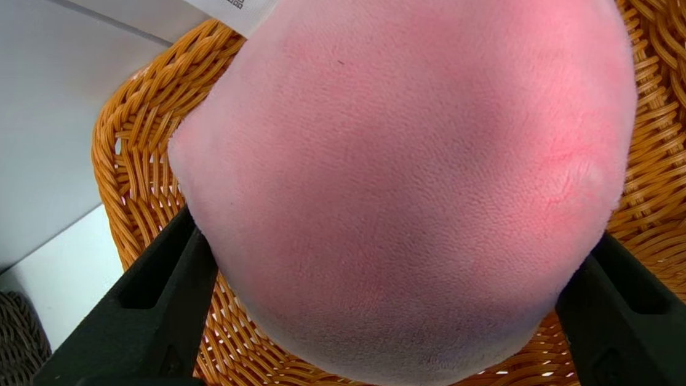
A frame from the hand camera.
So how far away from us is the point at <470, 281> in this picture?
2.7in.
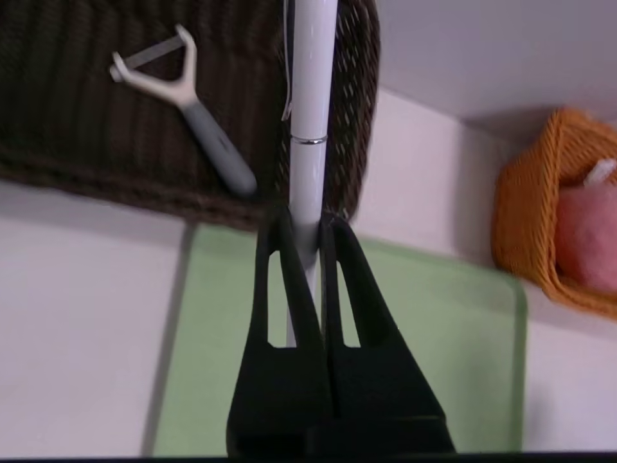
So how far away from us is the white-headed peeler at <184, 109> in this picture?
12.6in.
